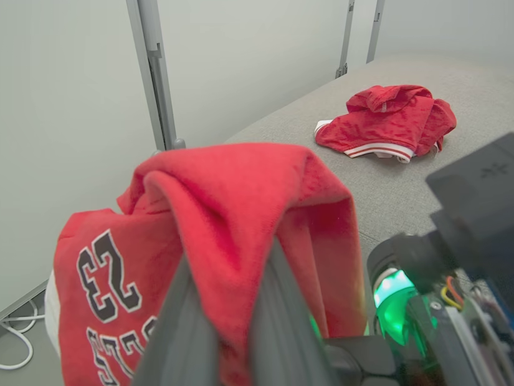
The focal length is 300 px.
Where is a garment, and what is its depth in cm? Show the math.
Pixel: (396, 124)
Endpoints: (383, 156), (389, 86)
Size in the image = √((389 − 383)² + (156 − 86)²) = 70 px
True size ≈ 10.5 cm
Distance from the camera = focal length × true size ÷ size in the image = 300 × 10.5 ÷ 70 = 45.0 cm
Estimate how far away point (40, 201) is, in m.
0.610
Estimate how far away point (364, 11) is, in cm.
137.5
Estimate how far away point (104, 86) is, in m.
0.642
